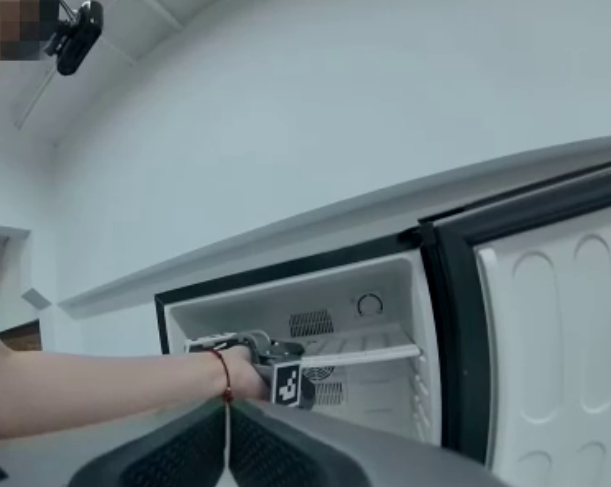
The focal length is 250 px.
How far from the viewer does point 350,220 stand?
102.9 cm

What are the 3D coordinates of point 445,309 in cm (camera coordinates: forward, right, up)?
(23.2, 13.6, -5.7)

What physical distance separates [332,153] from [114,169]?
1.35 m

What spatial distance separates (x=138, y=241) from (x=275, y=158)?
0.83m

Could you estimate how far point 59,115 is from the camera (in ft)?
4.82

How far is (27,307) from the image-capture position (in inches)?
59.83

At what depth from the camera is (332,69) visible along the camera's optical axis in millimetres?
1012

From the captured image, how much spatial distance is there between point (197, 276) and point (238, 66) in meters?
1.10

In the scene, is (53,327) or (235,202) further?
(53,327)

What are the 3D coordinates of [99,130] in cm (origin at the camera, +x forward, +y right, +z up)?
(142.8, -148.8, 95.9)

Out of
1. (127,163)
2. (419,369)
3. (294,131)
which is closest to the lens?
(419,369)

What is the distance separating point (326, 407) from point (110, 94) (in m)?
2.44

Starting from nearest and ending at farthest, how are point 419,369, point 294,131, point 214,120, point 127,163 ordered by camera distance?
point 419,369 → point 294,131 → point 214,120 → point 127,163

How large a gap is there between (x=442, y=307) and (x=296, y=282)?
16.9cm

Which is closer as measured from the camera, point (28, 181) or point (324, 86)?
point (324, 86)

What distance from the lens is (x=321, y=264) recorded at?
31.6 cm

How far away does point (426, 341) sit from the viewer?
10.67 inches

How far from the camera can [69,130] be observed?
5.328 feet

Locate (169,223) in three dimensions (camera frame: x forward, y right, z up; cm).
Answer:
(108.3, -64.1, 11.3)

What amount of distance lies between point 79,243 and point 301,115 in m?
1.65

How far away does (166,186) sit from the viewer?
112.9 cm

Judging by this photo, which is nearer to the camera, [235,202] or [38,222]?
[235,202]

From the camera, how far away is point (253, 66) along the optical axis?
1.11 meters
